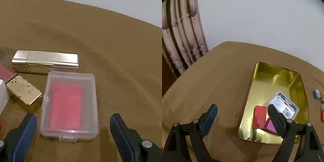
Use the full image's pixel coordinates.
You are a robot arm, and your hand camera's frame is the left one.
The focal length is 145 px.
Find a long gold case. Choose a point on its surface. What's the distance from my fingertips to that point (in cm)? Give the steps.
Where the fingertips would meet: pixel (76, 114), depth ≈ 12.9 cm
Long gold case: pixel (46, 61), depth ≈ 16.7 cm
Ahead = object depth − fingertip depth = 16.7 − 12.9 = 3.8 cm
Right of the fingertips ≈ -3.5 cm
Down from the fingertips ≈ -5.3 cm
Straight-line distance = √(ahead² + right² + down²) = √(3.8² + (-3.5)² + (-5.3)²) = 7.4 cm
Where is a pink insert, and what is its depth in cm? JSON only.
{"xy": [69, 105], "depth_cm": 13.1}
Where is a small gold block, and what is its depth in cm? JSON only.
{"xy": [23, 93], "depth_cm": 13.4}
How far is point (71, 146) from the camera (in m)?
0.12
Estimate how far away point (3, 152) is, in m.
0.06
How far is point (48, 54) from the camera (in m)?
0.17
